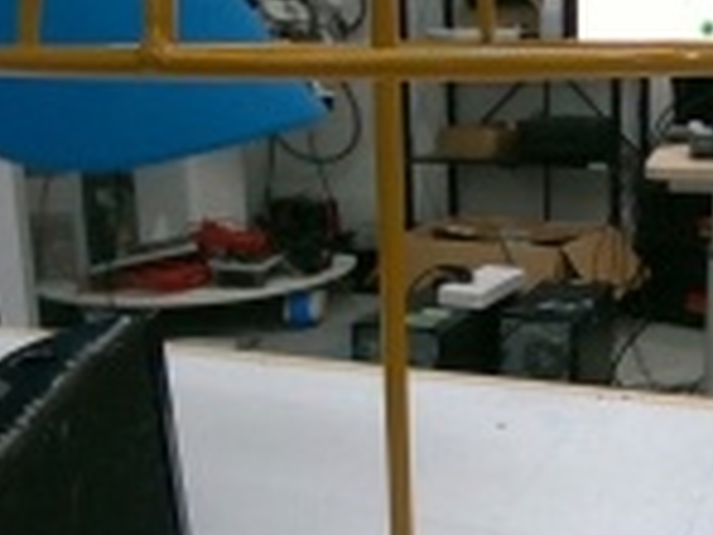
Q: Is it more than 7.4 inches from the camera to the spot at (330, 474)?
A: yep
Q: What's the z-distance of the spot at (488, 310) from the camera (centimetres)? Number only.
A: 188.3
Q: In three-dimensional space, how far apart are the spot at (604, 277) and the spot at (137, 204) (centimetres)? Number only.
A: 149.9
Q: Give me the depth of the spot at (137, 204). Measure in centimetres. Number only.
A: 342.8
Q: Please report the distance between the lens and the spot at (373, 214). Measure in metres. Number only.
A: 3.653
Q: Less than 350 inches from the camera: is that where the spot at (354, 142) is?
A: yep
